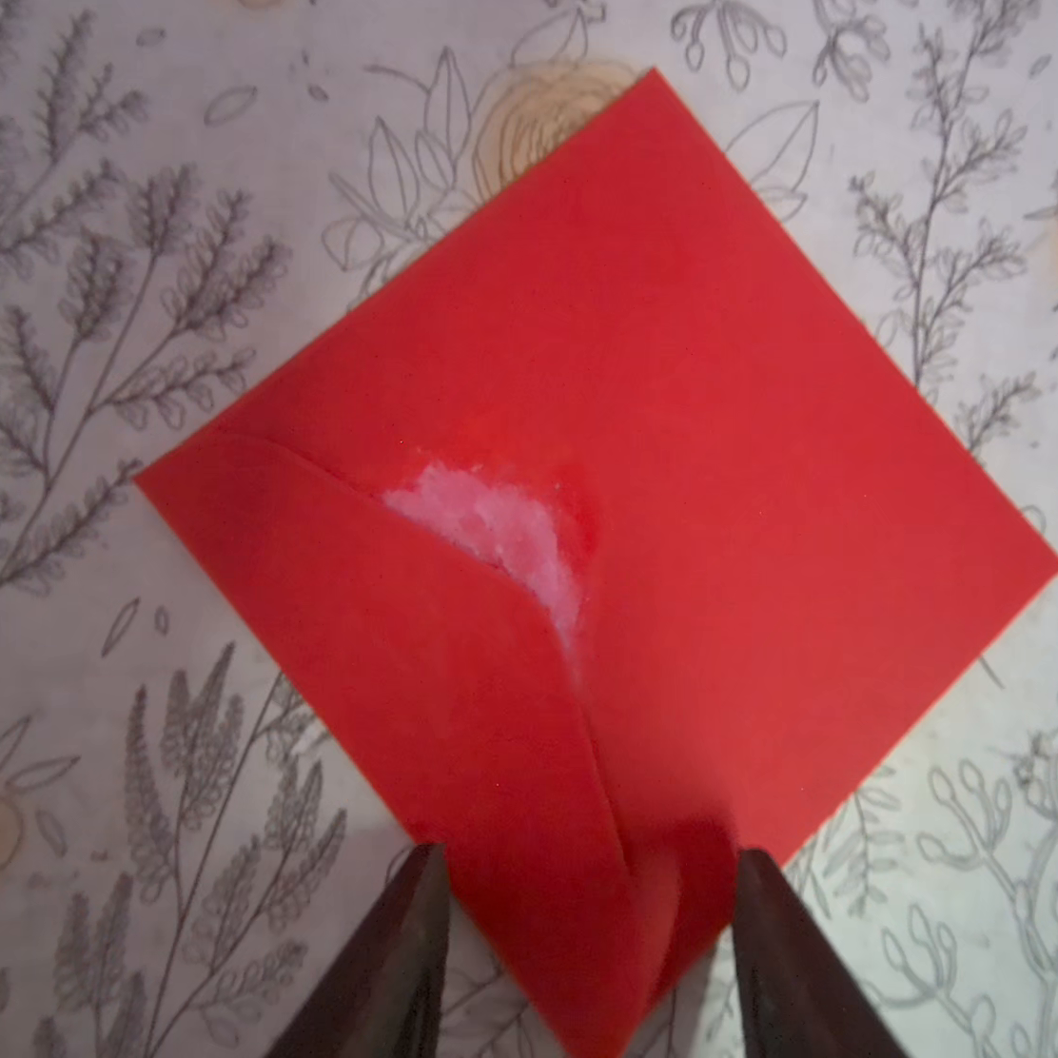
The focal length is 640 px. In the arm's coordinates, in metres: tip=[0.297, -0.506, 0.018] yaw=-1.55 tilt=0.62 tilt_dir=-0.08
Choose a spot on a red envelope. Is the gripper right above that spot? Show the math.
Red envelope: at (703, 389)
Going straight down, the gripper lands at: (607, 869)
Offset right in the picture ≈ 0.015 m
Offset up in the picture ≈ 0.068 m
Picture right, in the arm's axes = (cos(yaw), sin(yaw)) = (cos(-1.55), sin(-1.55)) = (0.021, -1.000)
Picture up, in the arm's axes = (-sin(yaw), cos(yaw)) = (1.000, 0.021)
Move = offset right × picture right + offset up × picture up = 0.015 × (0.021, -1.000) + 0.068 × (1.000, 0.021) = (0.068, -0.014) m
Goal = tip + move = (0.297, -0.506) + (0.068, -0.014) = (0.365, -0.520) m
Length of the move = √(0.068² + (-0.014)²) = 0.069 m
Lined up (within 0.02 m)? 0.069 ≥ 0.02, so no
